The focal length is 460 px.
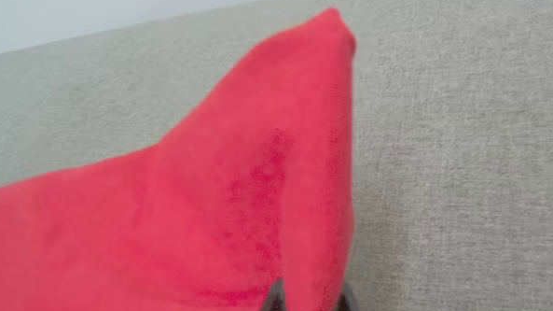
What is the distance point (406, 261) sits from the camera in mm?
151

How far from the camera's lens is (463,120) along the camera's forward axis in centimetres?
18.6

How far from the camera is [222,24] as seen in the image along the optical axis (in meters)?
0.34

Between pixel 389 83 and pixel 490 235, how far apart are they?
97 mm

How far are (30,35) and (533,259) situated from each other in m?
0.82

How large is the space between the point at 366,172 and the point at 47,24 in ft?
2.35

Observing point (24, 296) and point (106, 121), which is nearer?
point (24, 296)

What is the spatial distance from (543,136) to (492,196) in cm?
3.3

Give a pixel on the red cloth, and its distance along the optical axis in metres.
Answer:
(91, 309), 0.168 metres

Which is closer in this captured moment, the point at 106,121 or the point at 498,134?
the point at 498,134

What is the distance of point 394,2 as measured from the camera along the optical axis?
28.3cm

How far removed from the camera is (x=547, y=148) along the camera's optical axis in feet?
0.53

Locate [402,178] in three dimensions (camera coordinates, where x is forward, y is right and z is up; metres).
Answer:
(0.176, 0.049, -0.009)

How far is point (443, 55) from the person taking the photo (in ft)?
0.73

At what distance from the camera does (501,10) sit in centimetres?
23.6

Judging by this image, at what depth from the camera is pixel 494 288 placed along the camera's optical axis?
0.13 m

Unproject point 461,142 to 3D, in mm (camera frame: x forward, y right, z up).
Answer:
(179, 72, 5)
